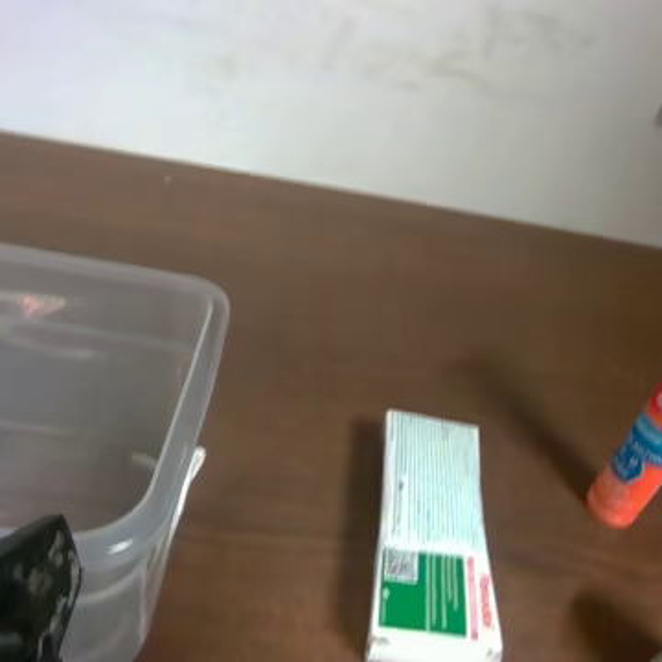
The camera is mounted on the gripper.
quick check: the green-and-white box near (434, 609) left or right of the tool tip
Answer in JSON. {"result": "right"}
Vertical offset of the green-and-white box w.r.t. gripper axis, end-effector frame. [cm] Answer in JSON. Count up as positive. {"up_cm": -12}
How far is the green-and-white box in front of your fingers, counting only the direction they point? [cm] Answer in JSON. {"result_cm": 9}
